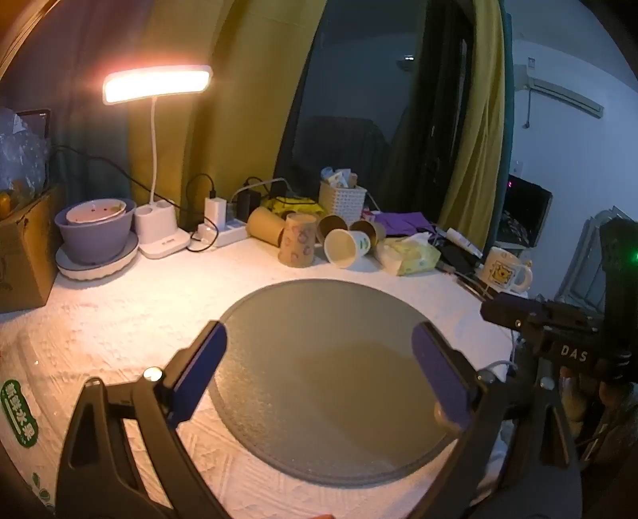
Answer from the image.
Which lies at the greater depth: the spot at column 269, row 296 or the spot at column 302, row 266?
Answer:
the spot at column 302, row 266
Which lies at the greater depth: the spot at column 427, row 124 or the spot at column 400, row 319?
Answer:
the spot at column 427, row 124
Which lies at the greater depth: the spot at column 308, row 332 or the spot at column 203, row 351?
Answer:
the spot at column 308, row 332
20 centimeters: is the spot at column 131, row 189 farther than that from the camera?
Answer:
yes
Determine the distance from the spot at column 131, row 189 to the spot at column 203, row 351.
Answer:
45.1 centimeters
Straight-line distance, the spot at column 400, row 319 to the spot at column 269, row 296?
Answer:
19.8 centimeters
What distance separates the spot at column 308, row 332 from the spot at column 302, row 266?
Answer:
17.2 centimeters
